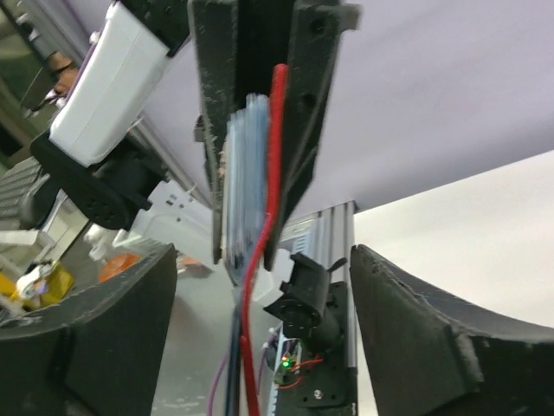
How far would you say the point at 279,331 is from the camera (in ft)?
2.000

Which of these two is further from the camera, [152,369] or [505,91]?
[505,91]

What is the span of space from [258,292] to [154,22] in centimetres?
31.3

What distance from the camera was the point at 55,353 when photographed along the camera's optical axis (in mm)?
63

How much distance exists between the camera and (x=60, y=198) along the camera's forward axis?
55.1 cm

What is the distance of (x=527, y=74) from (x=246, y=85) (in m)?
0.573

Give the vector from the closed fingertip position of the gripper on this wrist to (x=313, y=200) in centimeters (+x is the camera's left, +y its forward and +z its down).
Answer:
(-8.3, 64.6, -3.3)

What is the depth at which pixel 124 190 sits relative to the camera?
0.398 m

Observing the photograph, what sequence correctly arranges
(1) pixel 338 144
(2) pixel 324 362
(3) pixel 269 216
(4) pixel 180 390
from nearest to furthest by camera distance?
1. (3) pixel 269 216
2. (2) pixel 324 362
3. (4) pixel 180 390
4. (1) pixel 338 144

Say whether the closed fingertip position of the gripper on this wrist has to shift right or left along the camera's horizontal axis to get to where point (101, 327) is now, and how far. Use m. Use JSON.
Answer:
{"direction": "left", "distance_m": 0.032}

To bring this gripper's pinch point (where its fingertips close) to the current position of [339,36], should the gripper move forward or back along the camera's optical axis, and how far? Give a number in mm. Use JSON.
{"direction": "forward", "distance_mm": 19}

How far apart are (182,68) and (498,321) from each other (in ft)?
2.188

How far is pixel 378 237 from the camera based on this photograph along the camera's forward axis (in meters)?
0.662

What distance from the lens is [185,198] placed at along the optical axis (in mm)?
441

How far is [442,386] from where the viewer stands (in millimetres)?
72

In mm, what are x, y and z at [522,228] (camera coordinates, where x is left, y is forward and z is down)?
(-343, 529, 28)

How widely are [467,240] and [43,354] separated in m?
0.595

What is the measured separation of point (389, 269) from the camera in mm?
113

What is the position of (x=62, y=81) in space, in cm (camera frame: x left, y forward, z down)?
(33.9, 58.0, -20.0)

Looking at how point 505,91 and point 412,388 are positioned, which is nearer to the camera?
point 412,388

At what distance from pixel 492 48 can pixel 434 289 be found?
1.965 feet

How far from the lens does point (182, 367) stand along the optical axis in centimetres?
66.4

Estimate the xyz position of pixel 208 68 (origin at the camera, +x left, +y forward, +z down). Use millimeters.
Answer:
(32, 172, -64)

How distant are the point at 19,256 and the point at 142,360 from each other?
4558mm

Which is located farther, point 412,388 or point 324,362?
point 324,362

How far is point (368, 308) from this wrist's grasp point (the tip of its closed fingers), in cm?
4.7

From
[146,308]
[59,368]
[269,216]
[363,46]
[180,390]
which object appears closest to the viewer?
[59,368]
